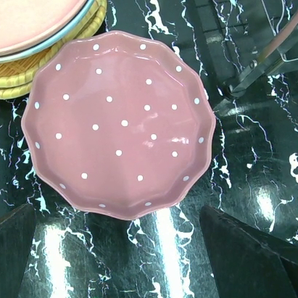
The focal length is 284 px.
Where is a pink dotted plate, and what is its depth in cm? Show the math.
Pixel: (118, 124)
Endpoints: (48, 64), (191, 188)
Span in the image = √((191 − 48)² + (188 − 64)²) = 189 px
True span ≈ 19.1 cm
Distance from the camera = focal length × true span / span in the image = 284 × 19.1 / 189 = 28.7 cm
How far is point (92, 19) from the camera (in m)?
0.315
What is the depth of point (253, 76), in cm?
29.5
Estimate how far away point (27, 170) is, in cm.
31.6
